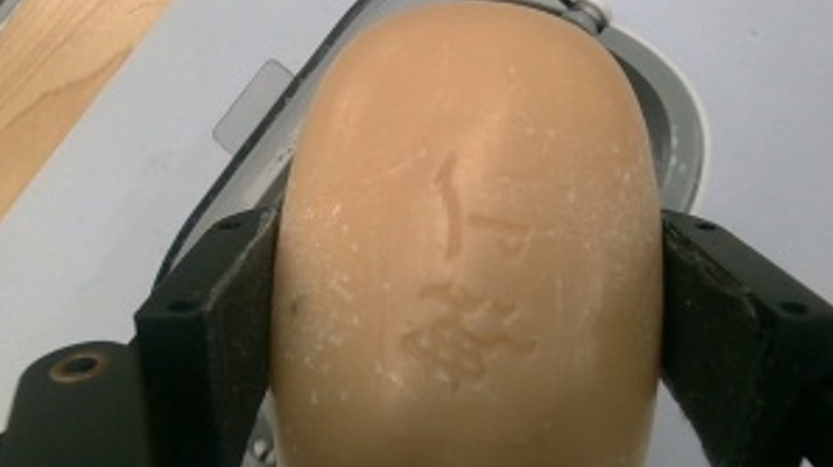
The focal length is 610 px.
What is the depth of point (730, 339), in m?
0.075
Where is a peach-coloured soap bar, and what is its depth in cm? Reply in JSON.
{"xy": [468, 267], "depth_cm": 7.3}
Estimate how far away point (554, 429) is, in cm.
7.4
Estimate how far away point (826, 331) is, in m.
0.068
